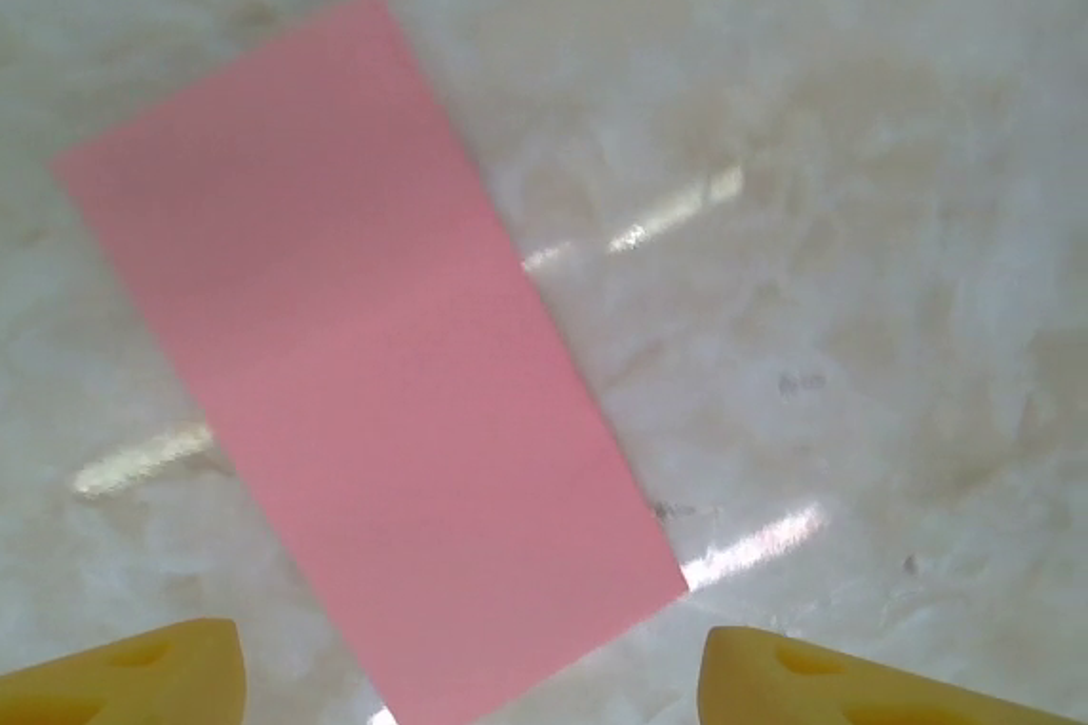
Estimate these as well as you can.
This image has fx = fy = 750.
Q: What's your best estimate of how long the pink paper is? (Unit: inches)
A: 7.9 in
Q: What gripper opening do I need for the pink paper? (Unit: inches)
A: 3.9 in
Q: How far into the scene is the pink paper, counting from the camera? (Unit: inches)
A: 8.3 in
